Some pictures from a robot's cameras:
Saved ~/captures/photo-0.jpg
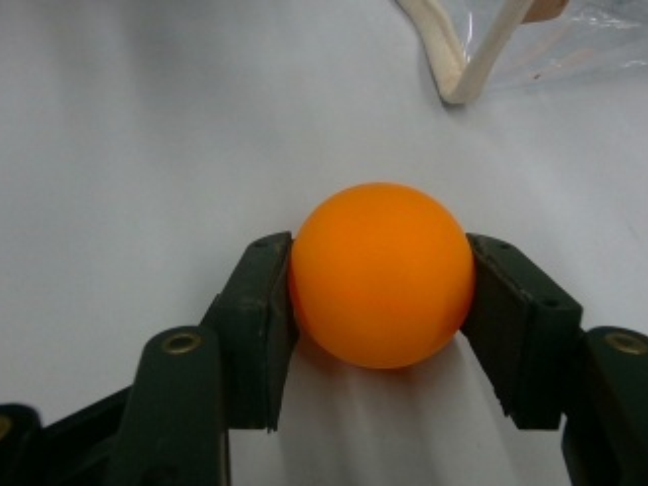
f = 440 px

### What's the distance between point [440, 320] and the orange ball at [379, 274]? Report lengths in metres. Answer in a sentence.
I'd say 0.014 meters.

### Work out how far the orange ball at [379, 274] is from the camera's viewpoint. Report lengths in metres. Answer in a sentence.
It's 0.070 meters away.

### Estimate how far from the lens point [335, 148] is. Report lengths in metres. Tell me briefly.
About 0.134 meters from the camera.

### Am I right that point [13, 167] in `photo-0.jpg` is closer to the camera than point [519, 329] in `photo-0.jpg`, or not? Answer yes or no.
no

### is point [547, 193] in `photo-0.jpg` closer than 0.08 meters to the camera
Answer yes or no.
no

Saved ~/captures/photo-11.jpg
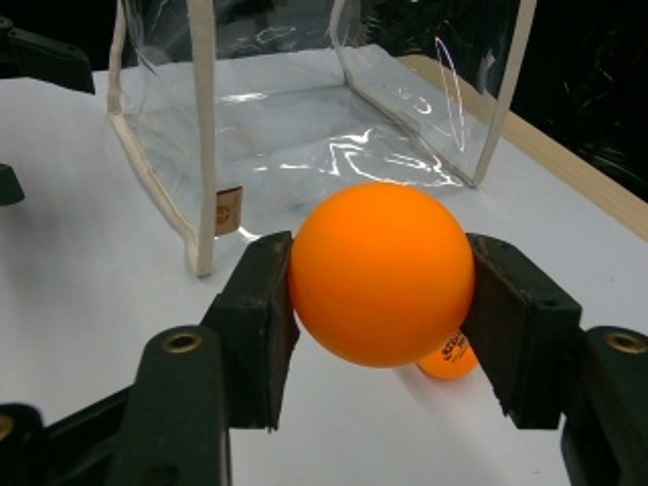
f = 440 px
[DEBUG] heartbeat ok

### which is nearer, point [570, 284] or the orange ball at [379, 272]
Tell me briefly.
The orange ball at [379, 272].

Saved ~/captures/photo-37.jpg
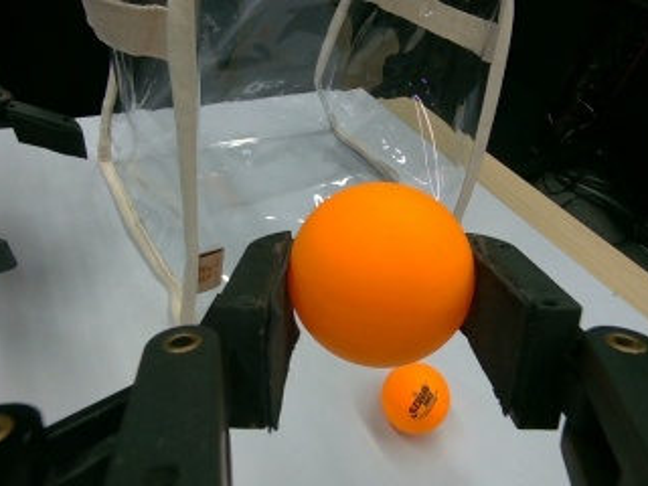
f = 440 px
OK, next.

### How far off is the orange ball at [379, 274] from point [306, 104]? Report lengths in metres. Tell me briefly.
Looks like 0.494 meters.

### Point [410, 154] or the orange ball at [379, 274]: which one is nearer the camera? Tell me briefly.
Should be the orange ball at [379, 274].

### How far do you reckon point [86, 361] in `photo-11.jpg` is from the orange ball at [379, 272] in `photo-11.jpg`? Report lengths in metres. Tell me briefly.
Straight line: 0.212 meters.

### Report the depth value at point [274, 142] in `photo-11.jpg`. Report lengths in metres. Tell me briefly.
About 0.386 meters from the camera.

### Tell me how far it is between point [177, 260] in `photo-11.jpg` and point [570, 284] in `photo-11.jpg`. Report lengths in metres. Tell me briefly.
approx 0.273 meters

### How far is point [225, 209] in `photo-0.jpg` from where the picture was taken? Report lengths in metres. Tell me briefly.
0.124 meters or so.

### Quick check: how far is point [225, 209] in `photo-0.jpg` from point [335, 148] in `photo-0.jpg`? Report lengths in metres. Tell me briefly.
About 0.038 meters.

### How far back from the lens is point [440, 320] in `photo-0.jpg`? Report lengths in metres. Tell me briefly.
About 0.074 meters from the camera.

